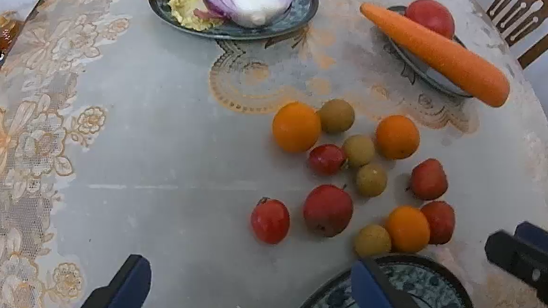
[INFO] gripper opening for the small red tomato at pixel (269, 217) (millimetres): 24
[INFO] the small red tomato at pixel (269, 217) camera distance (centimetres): 17.1
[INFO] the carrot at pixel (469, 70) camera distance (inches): 8.2
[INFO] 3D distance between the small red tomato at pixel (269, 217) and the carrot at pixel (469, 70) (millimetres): 246
